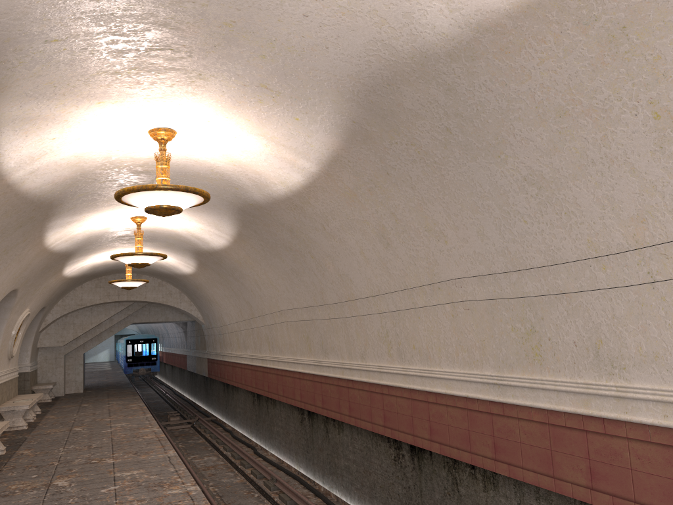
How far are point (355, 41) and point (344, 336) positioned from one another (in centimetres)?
548

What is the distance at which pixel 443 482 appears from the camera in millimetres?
6628

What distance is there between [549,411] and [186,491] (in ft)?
13.6

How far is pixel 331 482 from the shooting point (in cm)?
989

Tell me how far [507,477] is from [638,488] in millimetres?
1634

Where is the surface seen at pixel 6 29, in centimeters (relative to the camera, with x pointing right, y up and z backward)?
(-208, 141, -368)

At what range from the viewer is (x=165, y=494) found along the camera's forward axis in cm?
658

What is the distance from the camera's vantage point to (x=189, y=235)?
1213cm

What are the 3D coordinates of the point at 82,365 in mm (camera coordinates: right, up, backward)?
(-9176, -4095, -21053)

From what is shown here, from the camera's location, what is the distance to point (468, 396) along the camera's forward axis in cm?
592

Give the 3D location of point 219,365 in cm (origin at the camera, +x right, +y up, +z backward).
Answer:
(-378, -365, -1889)

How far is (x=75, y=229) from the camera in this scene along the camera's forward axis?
10445 mm

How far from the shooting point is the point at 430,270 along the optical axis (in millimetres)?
6228

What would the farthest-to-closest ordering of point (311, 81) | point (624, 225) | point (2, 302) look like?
point (2, 302) → point (311, 81) → point (624, 225)

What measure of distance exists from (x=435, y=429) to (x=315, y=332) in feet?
12.8

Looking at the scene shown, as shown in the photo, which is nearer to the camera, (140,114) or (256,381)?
(140,114)

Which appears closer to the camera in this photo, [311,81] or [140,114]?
[311,81]

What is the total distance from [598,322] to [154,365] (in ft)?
119

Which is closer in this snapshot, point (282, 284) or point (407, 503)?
point (407, 503)

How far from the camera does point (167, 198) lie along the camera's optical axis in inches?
240

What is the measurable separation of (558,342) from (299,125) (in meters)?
3.15

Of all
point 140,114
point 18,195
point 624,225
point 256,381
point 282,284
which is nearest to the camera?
point 624,225

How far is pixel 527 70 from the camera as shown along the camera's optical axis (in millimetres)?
3733
